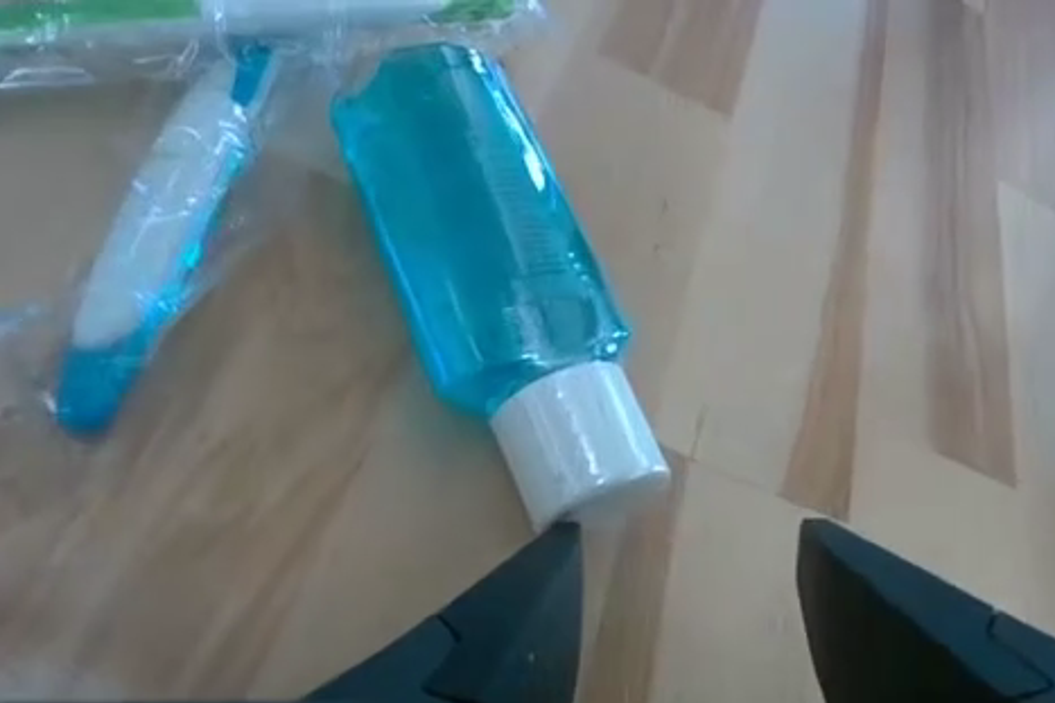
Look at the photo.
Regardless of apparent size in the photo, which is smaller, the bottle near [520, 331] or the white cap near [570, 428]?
white cap

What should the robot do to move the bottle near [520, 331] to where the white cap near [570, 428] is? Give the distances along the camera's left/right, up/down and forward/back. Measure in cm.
0.8 right, 1.5 down and 0.2 back

